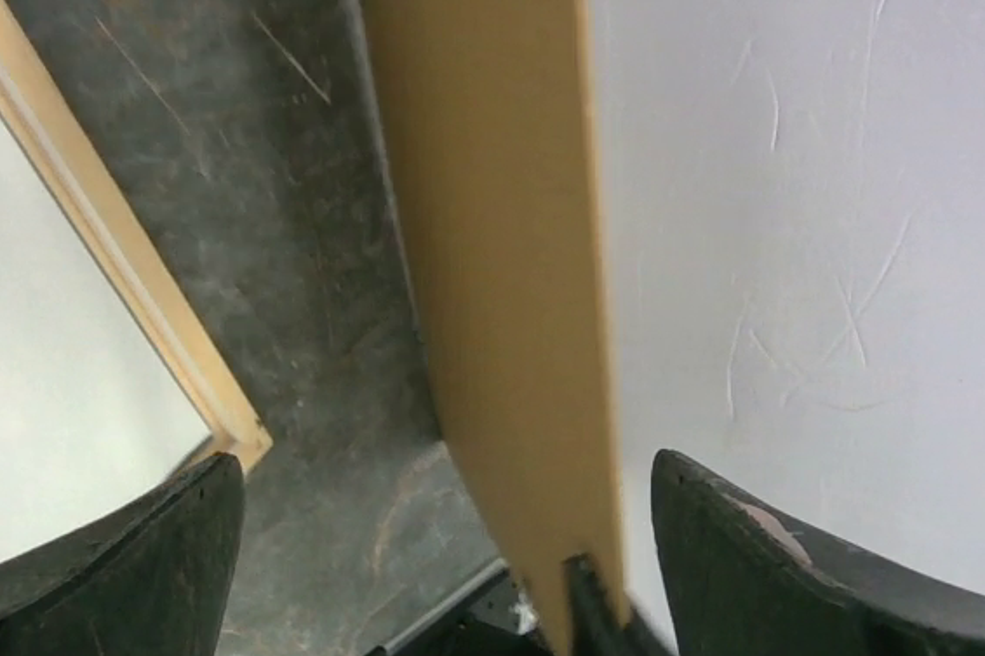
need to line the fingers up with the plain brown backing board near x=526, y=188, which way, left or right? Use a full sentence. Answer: With the gripper as reference, the plain brown backing board near x=526, y=188 sits to the right.
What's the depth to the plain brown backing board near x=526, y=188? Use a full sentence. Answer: In camera coordinates, the plain brown backing board near x=526, y=188 has a depth of 10.7 inches.
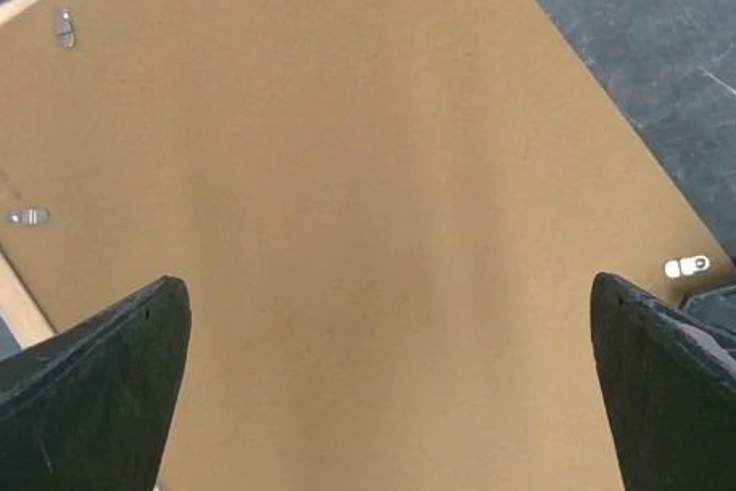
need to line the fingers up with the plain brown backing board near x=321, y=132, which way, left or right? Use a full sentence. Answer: With the gripper as reference, the plain brown backing board sits to the left.
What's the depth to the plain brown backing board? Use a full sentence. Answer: In camera coordinates, the plain brown backing board has a depth of 14.8 inches.
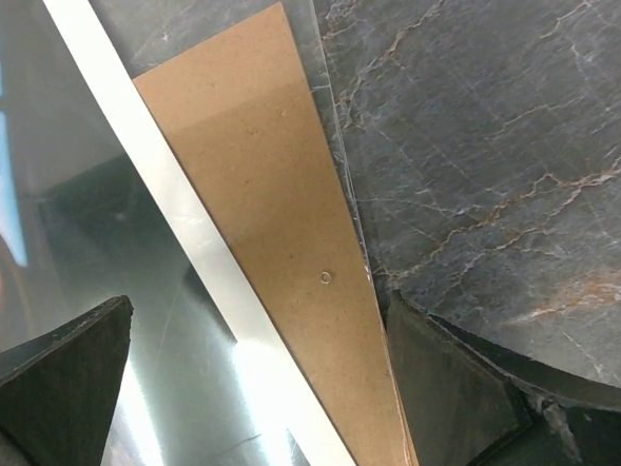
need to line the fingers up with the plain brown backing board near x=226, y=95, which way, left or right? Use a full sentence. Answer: With the gripper as reference, the plain brown backing board sits to the left.
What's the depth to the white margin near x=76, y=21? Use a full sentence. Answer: In camera coordinates, the white margin has a depth of 6.7 inches.
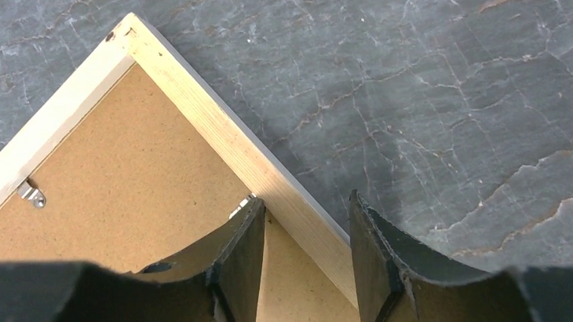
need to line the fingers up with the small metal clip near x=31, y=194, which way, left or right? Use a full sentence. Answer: With the gripper as reference, the small metal clip near x=31, y=194 sits to the left.
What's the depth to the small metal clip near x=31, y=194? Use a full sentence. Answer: In camera coordinates, the small metal clip near x=31, y=194 has a depth of 7.2 inches.
